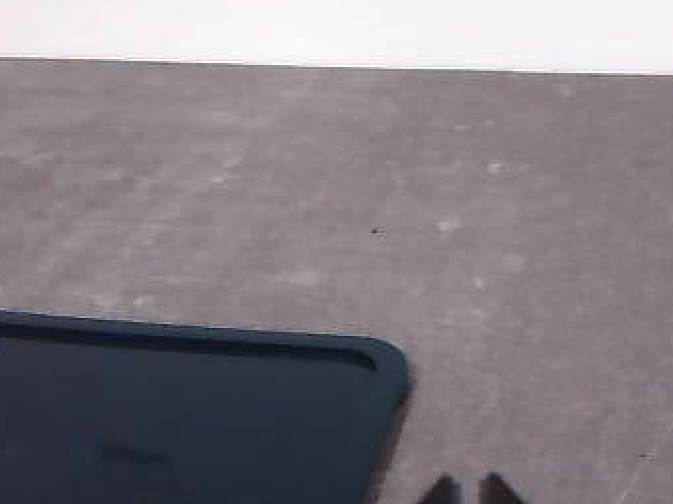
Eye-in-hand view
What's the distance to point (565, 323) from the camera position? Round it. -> ~0.39 m
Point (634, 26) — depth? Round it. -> ~0.66 m
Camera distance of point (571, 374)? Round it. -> ~0.35 m
